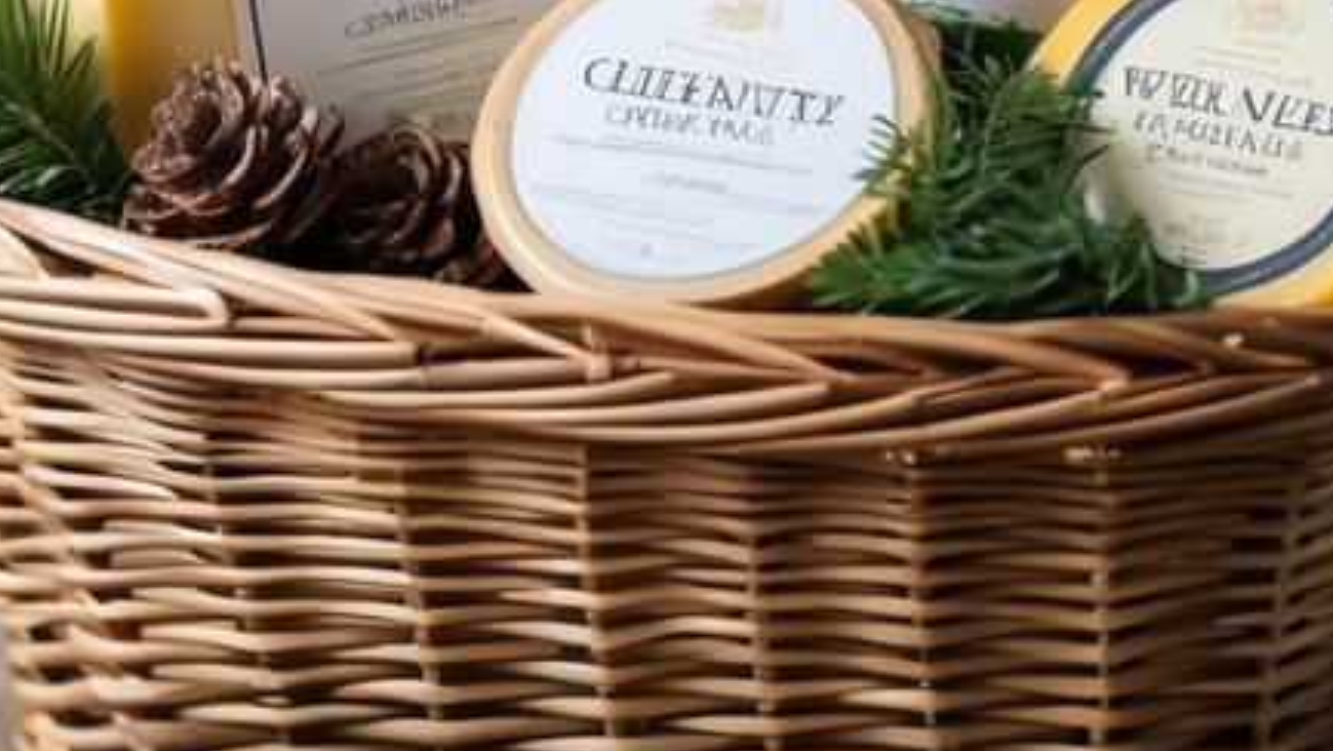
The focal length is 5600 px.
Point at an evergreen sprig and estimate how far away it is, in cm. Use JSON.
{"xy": [995, 207], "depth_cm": 90.7}
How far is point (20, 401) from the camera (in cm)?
95.6
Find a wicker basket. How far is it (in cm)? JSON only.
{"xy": [891, 518], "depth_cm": 89.4}
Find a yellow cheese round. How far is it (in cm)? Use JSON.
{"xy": [1300, 109], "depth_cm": 91.7}
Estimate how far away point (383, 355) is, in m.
0.896
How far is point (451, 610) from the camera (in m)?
0.928
